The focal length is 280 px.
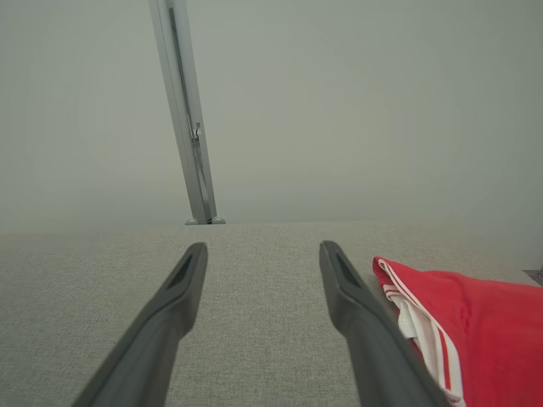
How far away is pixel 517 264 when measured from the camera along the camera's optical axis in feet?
2.579

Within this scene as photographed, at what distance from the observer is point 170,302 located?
0.072 m

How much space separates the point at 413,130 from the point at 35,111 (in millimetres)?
929

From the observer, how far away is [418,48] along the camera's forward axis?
605mm

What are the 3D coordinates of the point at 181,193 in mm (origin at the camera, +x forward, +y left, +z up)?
(764, 250, 27)

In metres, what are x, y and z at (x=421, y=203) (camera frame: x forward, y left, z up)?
(0.739, -0.390, 0.000)

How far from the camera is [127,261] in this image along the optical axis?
0.378m

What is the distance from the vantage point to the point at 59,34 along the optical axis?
0.617m

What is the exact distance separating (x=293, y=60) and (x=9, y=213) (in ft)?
3.091

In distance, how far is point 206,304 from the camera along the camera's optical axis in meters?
0.293

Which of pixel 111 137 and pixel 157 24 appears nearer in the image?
pixel 157 24

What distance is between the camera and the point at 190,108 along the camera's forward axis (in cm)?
68.5

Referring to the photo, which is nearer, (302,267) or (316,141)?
(302,267)

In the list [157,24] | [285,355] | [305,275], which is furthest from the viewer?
[157,24]

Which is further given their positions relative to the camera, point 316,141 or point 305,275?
point 316,141

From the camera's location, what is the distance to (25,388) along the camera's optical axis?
0.210 m

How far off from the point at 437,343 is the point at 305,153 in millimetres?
546

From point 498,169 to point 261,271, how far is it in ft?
2.227

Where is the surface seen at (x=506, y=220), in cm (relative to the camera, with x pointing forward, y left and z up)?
(74.0, -61.9, -4.6)

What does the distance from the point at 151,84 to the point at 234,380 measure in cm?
65.8

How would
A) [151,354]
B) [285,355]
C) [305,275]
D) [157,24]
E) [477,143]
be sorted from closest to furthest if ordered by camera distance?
[151,354] < [285,355] < [305,275] < [157,24] < [477,143]

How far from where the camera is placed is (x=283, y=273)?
1.127 ft

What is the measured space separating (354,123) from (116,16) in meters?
0.572
